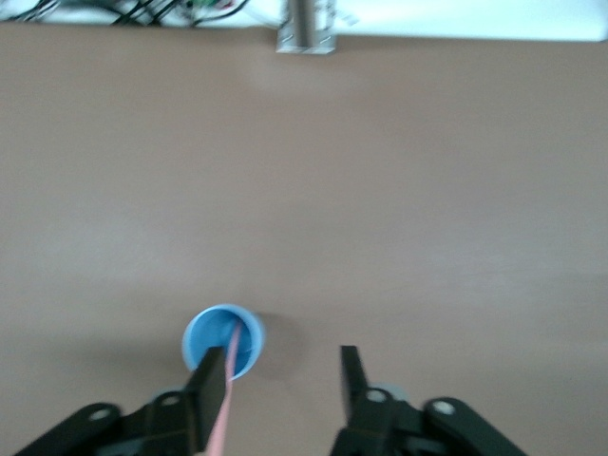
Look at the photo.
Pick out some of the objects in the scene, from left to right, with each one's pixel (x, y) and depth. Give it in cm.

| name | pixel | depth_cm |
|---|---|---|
| blue plastic cup | [214, 326] | 44.8 |
| metal post | [302, 32] | 50.8 |

